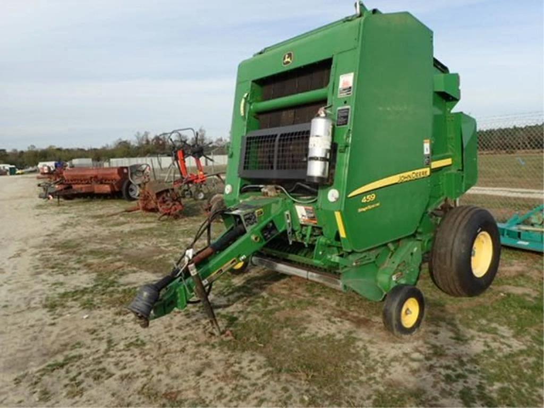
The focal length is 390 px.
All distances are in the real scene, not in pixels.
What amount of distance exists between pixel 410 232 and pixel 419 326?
3.10 ft

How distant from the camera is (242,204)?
3795mm

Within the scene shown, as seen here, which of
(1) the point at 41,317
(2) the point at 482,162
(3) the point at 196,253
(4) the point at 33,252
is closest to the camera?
(3) the point at 196,253

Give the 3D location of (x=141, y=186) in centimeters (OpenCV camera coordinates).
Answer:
(-431, -57, 1277)

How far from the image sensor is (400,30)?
3678mm

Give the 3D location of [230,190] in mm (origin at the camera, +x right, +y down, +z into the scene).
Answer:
(-488, -152, 4547)

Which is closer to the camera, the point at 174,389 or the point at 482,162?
the point at 174,389

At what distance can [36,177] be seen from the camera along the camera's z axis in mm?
37406

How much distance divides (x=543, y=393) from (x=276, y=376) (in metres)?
1.88

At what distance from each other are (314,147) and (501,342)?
2.35m

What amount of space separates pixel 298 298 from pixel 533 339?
224 centimetres

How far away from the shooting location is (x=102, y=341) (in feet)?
11.8

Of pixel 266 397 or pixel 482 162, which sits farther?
pixel 482 162

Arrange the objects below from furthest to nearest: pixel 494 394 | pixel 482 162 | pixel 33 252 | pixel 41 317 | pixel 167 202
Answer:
pixel 482 162 → pixel 167 202 → pixel 33 252 → pixel 41 317 → pixel 494 394

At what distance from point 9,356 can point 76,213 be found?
383 inches

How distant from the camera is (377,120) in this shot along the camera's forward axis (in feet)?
11.5

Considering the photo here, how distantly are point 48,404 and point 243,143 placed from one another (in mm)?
2943

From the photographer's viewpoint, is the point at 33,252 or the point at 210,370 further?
the point at 33,252

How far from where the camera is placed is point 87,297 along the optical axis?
4.71 m

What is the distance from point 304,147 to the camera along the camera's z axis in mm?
3695

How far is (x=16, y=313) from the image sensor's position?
429 cm

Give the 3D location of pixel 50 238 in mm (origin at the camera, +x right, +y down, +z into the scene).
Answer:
(-4846, 750, 8508)

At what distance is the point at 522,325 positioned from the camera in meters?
3.69
